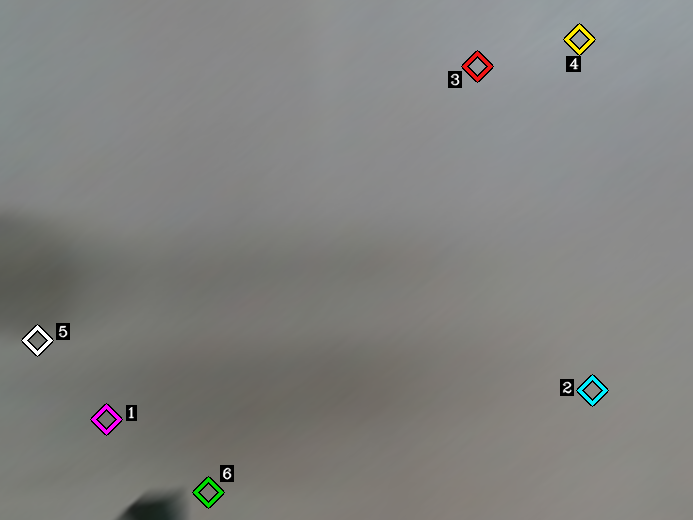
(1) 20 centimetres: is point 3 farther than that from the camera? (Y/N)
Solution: Y.
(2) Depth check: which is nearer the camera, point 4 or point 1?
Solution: Point 4 is the nearer one.
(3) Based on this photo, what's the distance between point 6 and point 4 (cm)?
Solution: About 40.4 centimetres.
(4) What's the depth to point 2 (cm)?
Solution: Depth: 59.6 centimetres.
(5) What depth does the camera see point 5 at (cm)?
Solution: Depth: 64.5 centimetres.
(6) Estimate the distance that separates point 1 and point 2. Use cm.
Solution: Looks like 33.7 centimetres.
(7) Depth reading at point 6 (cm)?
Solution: It's 64.7 centimetres away.
